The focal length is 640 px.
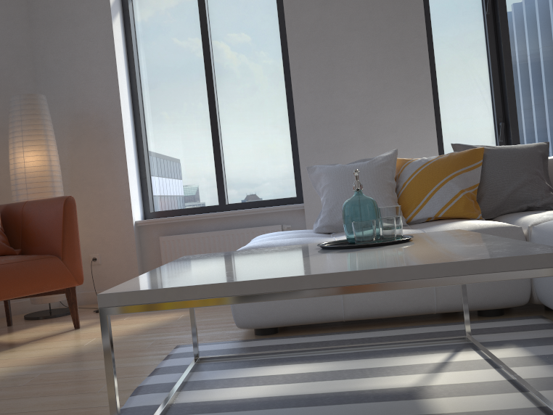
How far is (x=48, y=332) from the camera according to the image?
12.2 ft

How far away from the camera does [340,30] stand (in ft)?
15.6

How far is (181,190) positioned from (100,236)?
801mm

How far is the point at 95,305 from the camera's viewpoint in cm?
478

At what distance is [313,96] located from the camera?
4767mm

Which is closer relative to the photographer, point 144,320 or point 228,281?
point 228,281

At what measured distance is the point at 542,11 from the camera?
5.14 m

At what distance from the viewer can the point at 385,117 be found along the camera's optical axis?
15.6ft

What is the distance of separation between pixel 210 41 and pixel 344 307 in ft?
9.86

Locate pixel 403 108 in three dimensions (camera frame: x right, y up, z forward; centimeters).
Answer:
(92, 72, 474)

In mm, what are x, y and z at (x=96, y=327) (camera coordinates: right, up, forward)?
(-1061, -710, 3743)

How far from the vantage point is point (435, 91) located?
5141 millimetres

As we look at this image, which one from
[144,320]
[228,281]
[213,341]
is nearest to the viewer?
[228,281]

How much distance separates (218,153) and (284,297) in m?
3.75

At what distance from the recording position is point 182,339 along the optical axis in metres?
3.13

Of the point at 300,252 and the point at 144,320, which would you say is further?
the point at 144,320

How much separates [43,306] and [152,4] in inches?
102

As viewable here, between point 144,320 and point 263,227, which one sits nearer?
point 144,320

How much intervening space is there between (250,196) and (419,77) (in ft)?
5.25

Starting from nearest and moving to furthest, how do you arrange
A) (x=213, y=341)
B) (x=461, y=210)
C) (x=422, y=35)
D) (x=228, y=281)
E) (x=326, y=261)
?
(x=228, y=281), (x=326, y=261), (x=213, y=341), (x=461, y=210), (x=422, y=35)

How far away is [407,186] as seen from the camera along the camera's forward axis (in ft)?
11.8

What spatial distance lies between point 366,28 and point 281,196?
1.45m

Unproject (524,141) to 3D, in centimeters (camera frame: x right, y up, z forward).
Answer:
(193, 51, 516)
